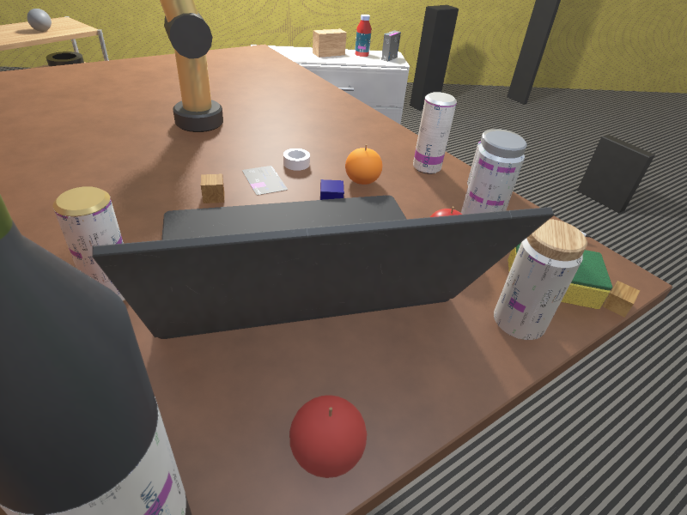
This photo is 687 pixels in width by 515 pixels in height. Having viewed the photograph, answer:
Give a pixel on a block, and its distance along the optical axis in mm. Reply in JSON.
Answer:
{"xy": [212, 188], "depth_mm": 708}

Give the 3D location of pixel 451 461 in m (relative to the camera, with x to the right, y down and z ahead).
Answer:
(0.295, 0.559, 1.271)

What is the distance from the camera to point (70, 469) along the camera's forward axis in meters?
0.212

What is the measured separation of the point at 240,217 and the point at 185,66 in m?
0.363

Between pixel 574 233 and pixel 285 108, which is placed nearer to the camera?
pixel 574 233

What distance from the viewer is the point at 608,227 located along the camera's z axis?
2.242 meters

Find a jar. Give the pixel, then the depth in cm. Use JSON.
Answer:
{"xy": [495, 172], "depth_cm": 65.2}

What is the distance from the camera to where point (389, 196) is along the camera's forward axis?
75.4 centimetres

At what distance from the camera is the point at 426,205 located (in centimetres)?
76.5

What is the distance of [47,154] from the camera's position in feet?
2.628

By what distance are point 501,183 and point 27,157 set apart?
776mm

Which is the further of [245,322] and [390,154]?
[390,154]

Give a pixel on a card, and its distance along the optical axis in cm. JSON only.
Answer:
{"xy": [264, 180], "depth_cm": 78.6}

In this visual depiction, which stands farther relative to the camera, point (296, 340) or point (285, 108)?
point (285, 108)

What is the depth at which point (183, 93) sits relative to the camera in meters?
0.884

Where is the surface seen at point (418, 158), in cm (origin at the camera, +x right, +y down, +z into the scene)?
(13.5, -17.9, 83.6)

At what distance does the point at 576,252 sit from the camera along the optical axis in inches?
18.29

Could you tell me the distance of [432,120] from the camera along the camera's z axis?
783mm

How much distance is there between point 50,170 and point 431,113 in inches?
25.10

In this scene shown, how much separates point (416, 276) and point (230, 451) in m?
0.242
